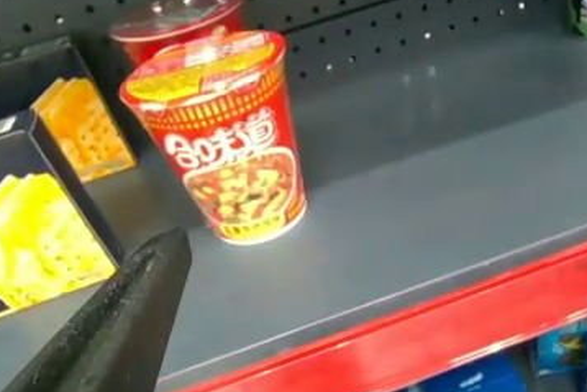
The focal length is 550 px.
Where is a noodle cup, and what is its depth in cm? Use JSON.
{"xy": [217, 132], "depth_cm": 28.0}
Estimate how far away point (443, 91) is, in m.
0.452
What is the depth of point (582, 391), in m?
0.657
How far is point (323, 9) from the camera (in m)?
0.461
